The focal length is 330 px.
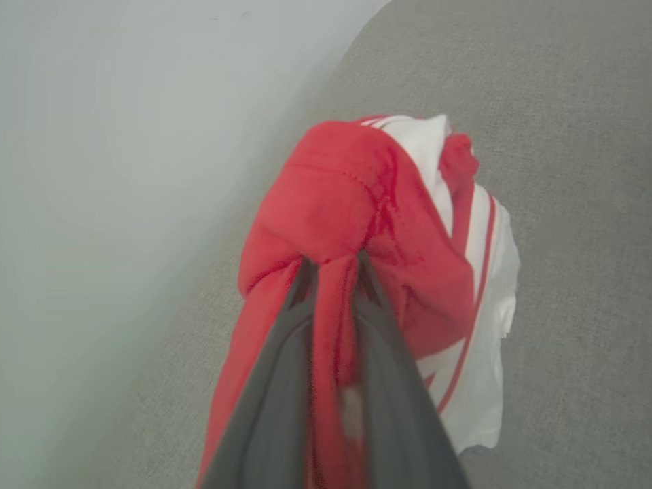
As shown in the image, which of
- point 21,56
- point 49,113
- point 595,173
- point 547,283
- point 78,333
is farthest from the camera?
point 78,333

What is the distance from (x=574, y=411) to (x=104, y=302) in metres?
0.476

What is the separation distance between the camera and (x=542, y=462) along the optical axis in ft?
0.580

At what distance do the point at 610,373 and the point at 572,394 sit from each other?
0.027 m

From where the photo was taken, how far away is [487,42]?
363 millimetres

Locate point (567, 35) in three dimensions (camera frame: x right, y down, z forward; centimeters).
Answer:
(26.6, -23.1, 33.3)

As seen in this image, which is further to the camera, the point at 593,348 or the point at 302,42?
the point at 302,42

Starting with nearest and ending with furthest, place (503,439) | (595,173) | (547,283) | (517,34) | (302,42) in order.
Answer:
(503,439) < (547,283) < (595,173) < (517,34) < (302,42)

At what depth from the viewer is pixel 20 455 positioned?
38.3 centimetres

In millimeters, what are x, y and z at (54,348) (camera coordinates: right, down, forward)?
(-305, 117, 384)

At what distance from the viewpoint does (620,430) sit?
6.83 inches

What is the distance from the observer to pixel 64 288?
14.76 inches

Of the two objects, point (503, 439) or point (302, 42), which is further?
point (302, 42)

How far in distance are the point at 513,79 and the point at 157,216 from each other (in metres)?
0.446

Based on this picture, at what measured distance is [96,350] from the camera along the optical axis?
16.79 inches

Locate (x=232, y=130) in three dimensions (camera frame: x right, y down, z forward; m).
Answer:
(-0.138, -0.168, 0.493)

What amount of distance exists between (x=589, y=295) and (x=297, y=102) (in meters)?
0.523

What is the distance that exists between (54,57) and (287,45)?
0.325 m

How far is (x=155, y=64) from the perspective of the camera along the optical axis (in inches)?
14.86

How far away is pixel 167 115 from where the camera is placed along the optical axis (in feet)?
1.339

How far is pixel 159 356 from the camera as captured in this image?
0.301 m

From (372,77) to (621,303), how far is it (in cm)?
34.0
